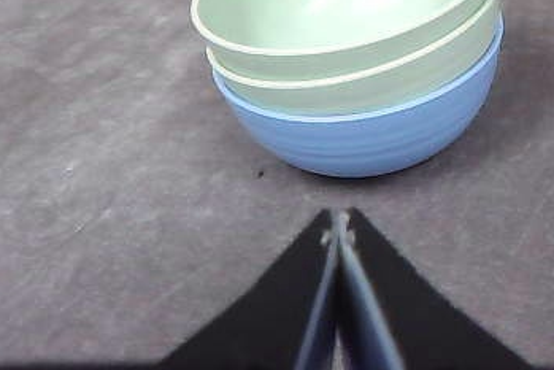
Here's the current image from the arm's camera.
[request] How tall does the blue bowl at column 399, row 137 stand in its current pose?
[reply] approximately 5.2 cm
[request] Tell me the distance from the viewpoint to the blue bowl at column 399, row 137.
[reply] approximately 29.0 cm
